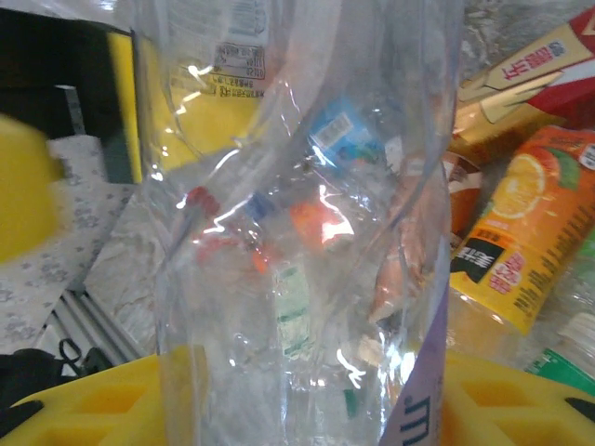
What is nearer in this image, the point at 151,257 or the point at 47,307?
the point at 151,257

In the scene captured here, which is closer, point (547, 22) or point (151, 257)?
point (547, 22)

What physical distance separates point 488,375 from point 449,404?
0.014 metres

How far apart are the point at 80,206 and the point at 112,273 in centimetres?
16.8

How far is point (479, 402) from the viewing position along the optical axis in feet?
0.226

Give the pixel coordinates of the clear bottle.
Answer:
(297, 233)

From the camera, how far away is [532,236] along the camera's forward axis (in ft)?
0.696

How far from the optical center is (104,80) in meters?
0.142

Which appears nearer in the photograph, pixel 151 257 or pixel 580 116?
pixel 580 116

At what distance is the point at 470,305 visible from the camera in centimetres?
21.5

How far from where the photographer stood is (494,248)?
0.219m

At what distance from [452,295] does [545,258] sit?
0.057 m

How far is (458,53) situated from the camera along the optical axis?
343 mm

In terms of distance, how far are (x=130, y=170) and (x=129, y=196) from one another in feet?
2.128

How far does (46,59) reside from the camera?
5.20 inches

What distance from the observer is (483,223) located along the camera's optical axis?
0.770 ft

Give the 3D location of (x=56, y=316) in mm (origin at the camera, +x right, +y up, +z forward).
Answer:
(-450, -172, 666)

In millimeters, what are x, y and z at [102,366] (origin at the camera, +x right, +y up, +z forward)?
(-274, -200, 503)
